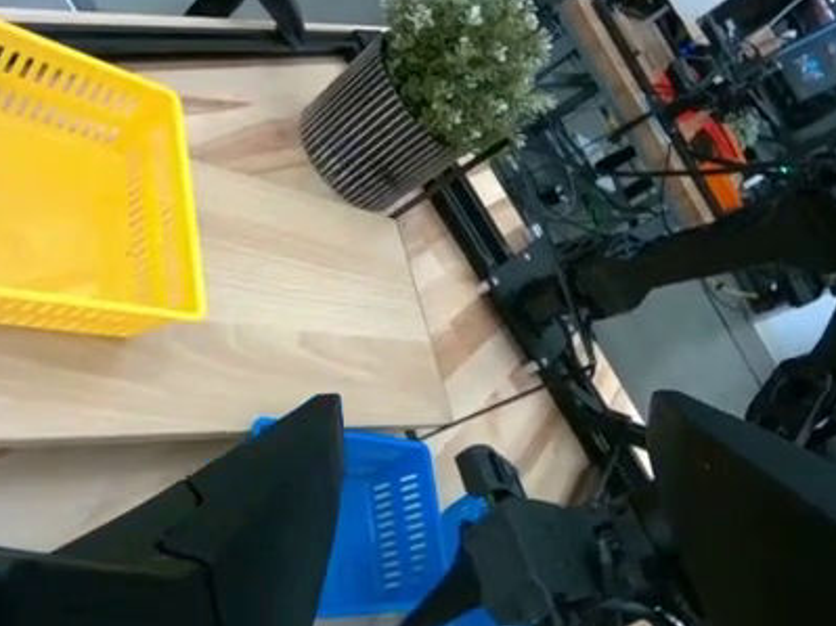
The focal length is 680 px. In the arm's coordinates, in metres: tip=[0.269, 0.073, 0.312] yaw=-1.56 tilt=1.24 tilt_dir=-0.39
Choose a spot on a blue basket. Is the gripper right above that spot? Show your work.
Blue basket: pixel (388, 562)
Spot straight below the gripper: left of the picture
Error right in the picture ≈ 0.266 m
Error up in the picture ≈ 0.122 m
Picture right, in the arm's axes = (cos(yaw), sin(yaw)) = (cos(-1.56), sin(-1.56)) = (0.011, -1.000)
Picture up, in the arm's axes = (-sin(yaw), cos(yaw)) = (1.000, 0.011)
Move = error right × picture right + error up × picture up = 0.266 × (0.011, -1.000) + 0.122 × (1.000, 0.011) = (0.125, -0.265) m
Target = tip + move = (0.269, 0.073) + (0.125, -0.265) = (0.394, -0.192) m
Length of the move = √(0.125² + (-0.265)²) = 0.293 m
Lined up (within 0.02 m)? 0.293 ≥ 0.02, so no
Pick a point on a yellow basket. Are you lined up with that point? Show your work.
Yellow basket: pixel (72, 256)
Spot straight below the gripper: left of the picture
Error right in the picture ≈ -0.016 m (measured in the arm's xy plane; from this camera angle, the point appears right of the landing spot)
Error up in the picture ≈ 0.204 m
Picture right, in the arm's axes = (cos(yaw), sin(yaw)) = (cos(-1.56), sin(-1.56)) = (0.011, -1.000)
Picture up, in the arm's axes = (-sin(yaw), cos(yaw)) = (1.000, 0.011)
Move = error right × picture right + error up × picture up = -0.016 × (0.011, -1.000) + 0.204 × (1.000, 0.011) = (0.204, 0.018) m
Target = tip + move = (0.269, 0.073) + (0.204, 0.018) = (0.473, 0.091) m
Length of the move = √(0.204² + 0.018²) = 0.205 m
Lined up (within 0.02 m)? 0.205 ≥ 0.02, so no
